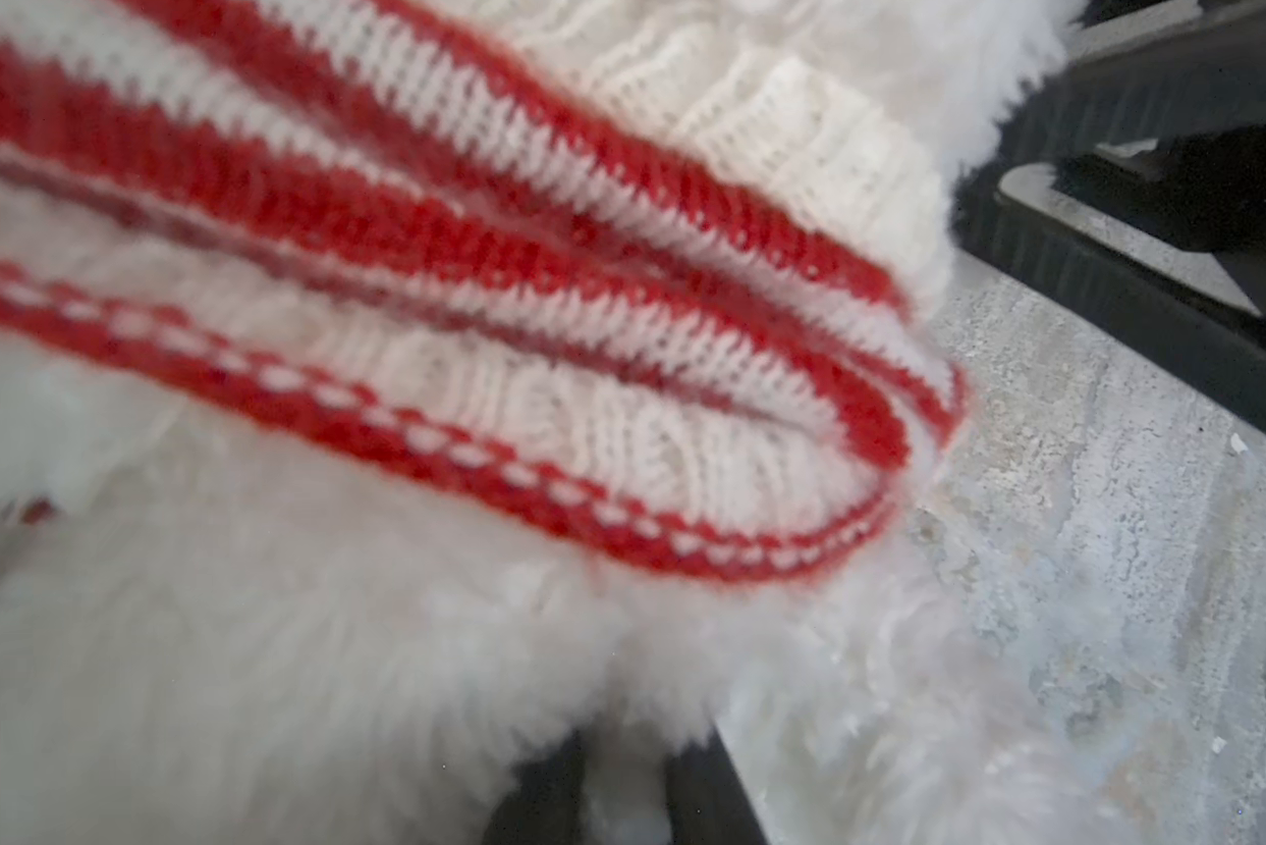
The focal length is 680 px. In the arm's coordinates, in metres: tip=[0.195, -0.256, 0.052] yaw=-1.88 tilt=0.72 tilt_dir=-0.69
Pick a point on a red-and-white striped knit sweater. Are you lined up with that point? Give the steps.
Red-and-white striped knit sweater: pixel (411, 197)
Where the gripper would land if lowered vertically: (536, 643)
Error right in the image: about -0.031 m
Error up in the image: about 0.056 m
Image right, in the arm's axes = (cos(yaw), sin(yaw)) = (cos(-1.88), sin(-1.88)) = (-0.304, -0.953)
Image up, in the arm's axes = (-sin(yaw), cos(yaw)) = (0.953, -0.304)
Move = error right * image right + error up * image up = -0.031 * (-0.304, -0.953) + 0.056 * (0.953, -0.304) = (0.063, 0.013) m
Target = tip + move = (0.195, -0.256) + (0.063, 0.013) = (0.258, -0.243) m
Distance to move = sqrt(0.063^2 + 0.013^2) = 0.064 m
Lined up (within 0.02 m)? 0.064 >= 0.02, so no
